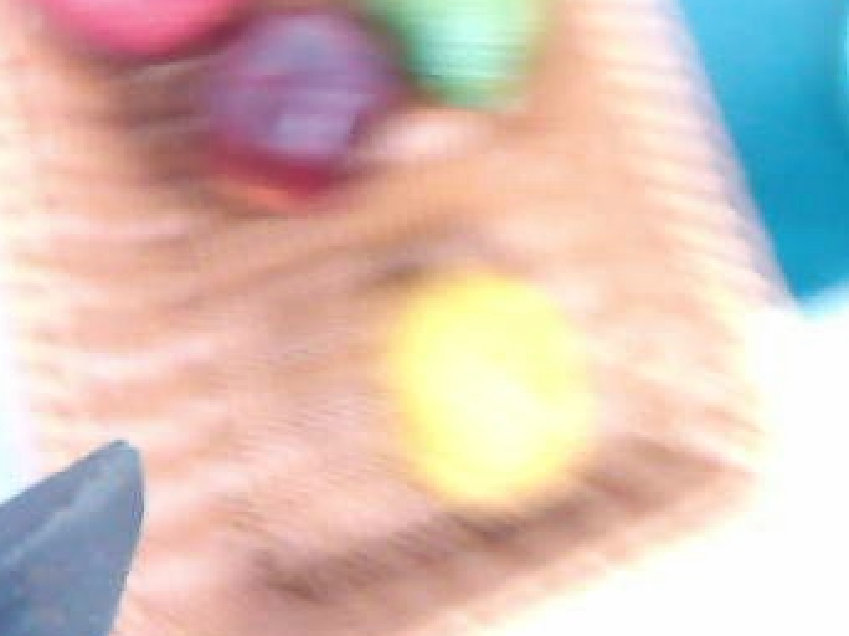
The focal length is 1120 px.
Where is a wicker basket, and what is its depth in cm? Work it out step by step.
Position in the image: (202, 329)
Endpoints: (18, 312), (714, 128)
Size in the image = √((714 - 18)² + (312 - 128)²) = 720 px
True size ≈ 23.3 cm
Depth = focal length · true size / size in the image = 1120 · 23.3 / 720 = 36.2 cm
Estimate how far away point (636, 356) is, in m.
0.362
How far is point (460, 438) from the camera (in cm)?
31.9
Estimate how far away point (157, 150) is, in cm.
37.6
